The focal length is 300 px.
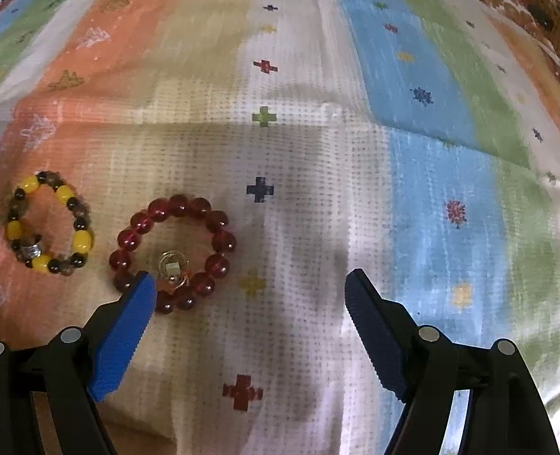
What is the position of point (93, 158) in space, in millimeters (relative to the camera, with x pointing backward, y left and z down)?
(-172, 130, -47)

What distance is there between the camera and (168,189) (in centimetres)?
17.1

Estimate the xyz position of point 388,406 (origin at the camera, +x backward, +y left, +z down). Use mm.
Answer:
(-139, -64, 104)

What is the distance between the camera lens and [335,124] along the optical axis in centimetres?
19.1

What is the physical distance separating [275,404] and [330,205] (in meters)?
0.116

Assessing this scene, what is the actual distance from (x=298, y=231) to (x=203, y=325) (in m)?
0.074

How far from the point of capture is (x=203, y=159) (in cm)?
17.9

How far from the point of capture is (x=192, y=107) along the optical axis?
0.627 feet

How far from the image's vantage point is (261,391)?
134 mm

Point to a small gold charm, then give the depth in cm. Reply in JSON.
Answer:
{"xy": [172, 265], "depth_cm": 15.6}

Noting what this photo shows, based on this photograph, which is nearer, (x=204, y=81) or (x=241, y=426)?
(x=241, y=426)

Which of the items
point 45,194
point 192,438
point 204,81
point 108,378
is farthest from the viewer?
point 204,81

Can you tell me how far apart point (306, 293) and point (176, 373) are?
0.083 meters

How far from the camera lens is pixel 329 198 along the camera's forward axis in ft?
0.575

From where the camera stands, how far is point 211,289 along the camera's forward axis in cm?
15.3

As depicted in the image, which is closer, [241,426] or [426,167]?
[241,426]

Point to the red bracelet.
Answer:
(221, 241)

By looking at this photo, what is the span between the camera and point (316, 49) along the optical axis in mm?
228

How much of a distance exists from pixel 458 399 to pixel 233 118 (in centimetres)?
24.8

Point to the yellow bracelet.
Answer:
[82, 241]
